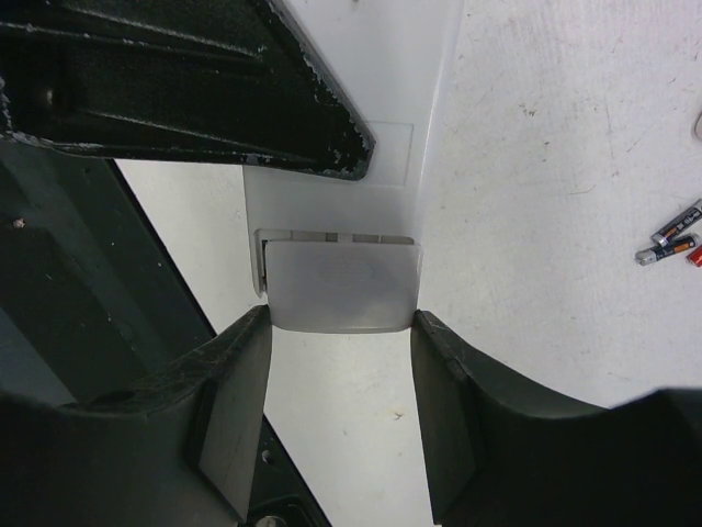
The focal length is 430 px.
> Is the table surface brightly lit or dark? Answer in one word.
Bright
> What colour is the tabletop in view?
White, with dark marks
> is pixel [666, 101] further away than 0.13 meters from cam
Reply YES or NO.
YES
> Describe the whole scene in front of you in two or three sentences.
My two dark gripper fingers are on either side of a pale grey plastic piece, at the end of a longer pale plastic object on a scuffed white surface. A worn black part reaches in from the upper left, with more dark equipment below it. A few small batteries lie near the right edge.
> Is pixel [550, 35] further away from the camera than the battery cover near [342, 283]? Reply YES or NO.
YES
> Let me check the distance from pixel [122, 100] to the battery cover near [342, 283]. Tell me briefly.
Roughly 0.078 meters.
